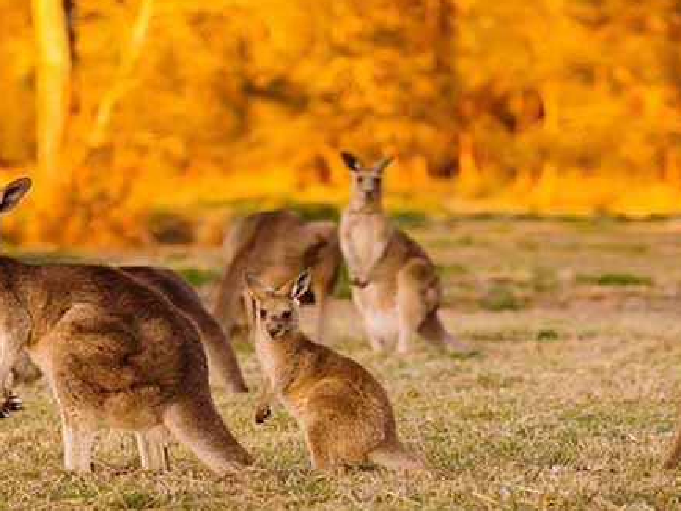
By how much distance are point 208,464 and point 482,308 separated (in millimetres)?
17833

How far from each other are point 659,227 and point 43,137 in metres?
11.2

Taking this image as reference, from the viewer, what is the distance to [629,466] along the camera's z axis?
1314 cm

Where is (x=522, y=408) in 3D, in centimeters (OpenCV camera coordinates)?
(92, 77, 1692)

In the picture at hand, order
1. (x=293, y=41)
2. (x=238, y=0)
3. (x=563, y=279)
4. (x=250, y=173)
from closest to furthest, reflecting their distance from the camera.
(x=563, y=279) < (x=238, y=0) < (x=293, y=41) < (x=250, y=173)

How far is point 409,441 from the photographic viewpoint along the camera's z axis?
14.9 meters

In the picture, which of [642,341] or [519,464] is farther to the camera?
[642,341]

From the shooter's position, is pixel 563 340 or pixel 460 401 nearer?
pixel 460 401

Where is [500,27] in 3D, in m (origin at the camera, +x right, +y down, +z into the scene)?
(3.21, -4.56, 67.32)

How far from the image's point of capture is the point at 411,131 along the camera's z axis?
7649cm

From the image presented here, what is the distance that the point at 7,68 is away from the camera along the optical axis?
235 feet

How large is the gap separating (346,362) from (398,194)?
58.5m

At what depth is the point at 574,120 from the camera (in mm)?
65785

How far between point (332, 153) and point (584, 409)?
60777 millimetres

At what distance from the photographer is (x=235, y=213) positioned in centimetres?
5240

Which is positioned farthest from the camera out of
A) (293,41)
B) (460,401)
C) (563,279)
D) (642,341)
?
(293,41)

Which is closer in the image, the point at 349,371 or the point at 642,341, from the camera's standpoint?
the point at 349,371

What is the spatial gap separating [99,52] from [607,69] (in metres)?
9.79

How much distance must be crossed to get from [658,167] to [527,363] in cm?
4547

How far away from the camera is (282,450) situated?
14.6m

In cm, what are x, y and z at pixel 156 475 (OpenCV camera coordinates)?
(-69, 83, 1273)

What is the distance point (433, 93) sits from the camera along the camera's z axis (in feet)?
252

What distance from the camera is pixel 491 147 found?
260 feet
